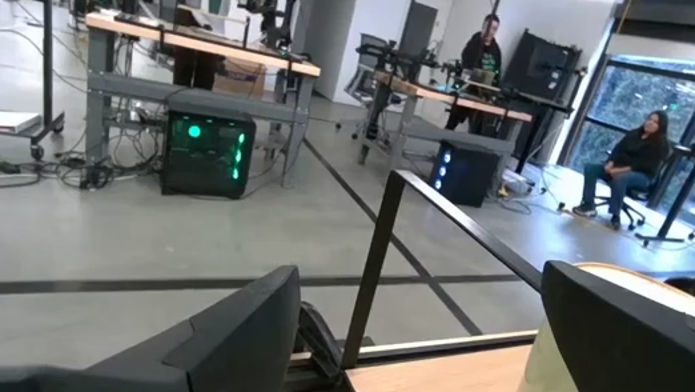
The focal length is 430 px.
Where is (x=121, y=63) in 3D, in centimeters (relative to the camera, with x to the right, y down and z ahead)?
(-125.8, -74.2, 252.1)

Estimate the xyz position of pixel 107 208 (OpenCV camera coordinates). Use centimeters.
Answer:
(-114.7, 6.2, 214.7)

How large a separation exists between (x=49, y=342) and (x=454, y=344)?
4.678 feet

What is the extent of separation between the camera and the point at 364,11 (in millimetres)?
5184

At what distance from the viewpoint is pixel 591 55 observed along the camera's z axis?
4.74m

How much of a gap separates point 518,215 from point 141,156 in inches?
110.97

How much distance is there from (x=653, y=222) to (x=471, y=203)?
204.9 cm

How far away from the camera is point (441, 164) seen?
3370mm

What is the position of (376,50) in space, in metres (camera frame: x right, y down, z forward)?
(0.255, -1.257, 3.741)

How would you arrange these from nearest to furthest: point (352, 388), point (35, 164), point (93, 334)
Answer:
point (352, 388), point (93, 334), point (35, 164)

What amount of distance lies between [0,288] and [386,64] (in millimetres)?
3116

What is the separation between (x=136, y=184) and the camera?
247.0 centimetres

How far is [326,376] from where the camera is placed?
0.30 metres

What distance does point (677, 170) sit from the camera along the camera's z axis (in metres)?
3.83

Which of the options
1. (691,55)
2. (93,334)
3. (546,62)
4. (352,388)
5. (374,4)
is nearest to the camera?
(352,388)

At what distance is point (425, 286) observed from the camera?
2165 mm

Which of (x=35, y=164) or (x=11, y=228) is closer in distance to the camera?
(x=11, y=228)

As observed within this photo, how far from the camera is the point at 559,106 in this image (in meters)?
3.54

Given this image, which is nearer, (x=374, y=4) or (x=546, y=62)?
(x=546, y=62)

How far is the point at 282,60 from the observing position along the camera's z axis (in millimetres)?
2533

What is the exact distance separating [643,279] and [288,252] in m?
2.02

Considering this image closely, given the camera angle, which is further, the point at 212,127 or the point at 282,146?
the point at 282,146

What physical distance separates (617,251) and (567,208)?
0.74 meters
